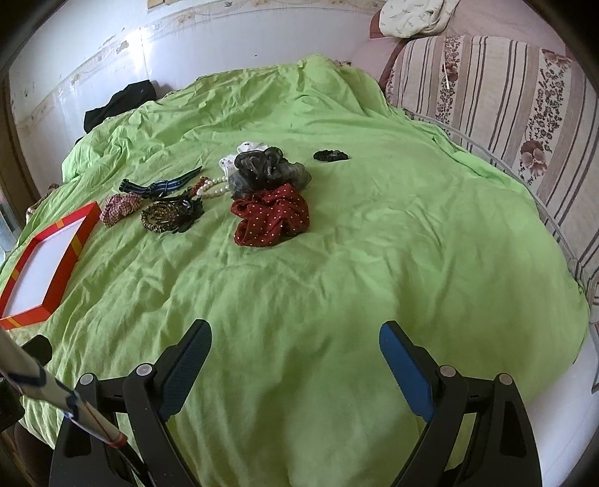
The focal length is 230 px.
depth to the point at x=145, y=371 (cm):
6
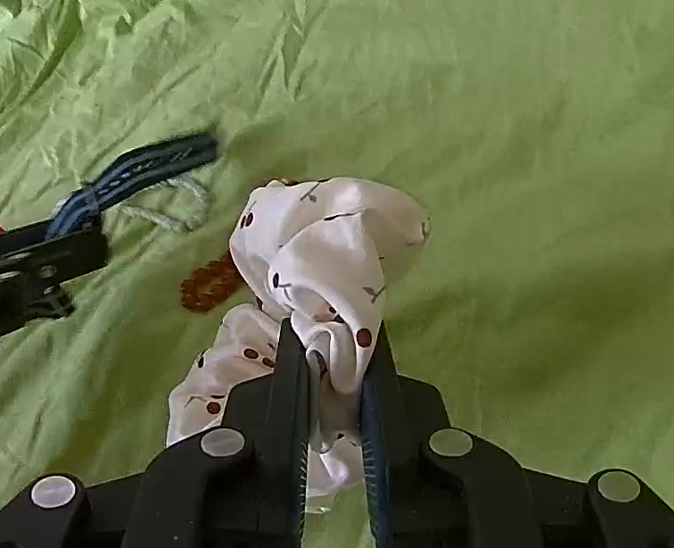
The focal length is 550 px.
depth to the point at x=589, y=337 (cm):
16
